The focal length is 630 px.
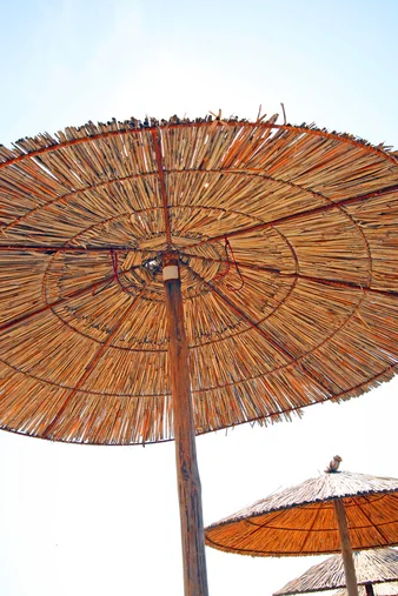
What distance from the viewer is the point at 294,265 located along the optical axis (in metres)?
4.31

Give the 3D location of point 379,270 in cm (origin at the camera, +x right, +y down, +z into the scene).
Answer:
(120, -18, 416)

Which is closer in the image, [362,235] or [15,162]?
[15,162]

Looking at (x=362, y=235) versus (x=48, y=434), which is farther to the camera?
(x=48, y=434)

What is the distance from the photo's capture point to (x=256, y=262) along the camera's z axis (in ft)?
14.3

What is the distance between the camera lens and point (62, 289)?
172 inches

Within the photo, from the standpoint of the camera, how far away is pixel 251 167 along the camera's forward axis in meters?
3.27

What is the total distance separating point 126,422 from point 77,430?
42cm

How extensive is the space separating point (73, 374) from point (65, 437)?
25.0 inches

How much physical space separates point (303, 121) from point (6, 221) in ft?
5.65

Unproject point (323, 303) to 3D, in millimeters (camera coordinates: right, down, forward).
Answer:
(910, 43, 4616)

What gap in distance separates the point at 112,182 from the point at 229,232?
0.97m

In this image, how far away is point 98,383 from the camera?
5.16 metres

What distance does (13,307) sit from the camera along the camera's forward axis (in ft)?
14.3

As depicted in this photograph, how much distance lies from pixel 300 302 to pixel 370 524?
3577 millimetres

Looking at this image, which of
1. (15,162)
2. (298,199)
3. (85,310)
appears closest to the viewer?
(15,162)

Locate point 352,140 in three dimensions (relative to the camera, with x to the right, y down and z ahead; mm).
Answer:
(730, -750, 2983)

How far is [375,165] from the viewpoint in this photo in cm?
320

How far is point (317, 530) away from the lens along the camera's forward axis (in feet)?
23.5

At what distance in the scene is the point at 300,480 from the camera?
6.25 meters

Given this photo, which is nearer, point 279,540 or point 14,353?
point 14,353

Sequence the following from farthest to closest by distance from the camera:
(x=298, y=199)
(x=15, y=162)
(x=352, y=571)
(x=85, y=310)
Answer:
(x=352, y=571)
(x=85, y=310)
(x=298, y=199)
(x=15, y=162)

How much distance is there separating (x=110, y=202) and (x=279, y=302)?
1677 mm
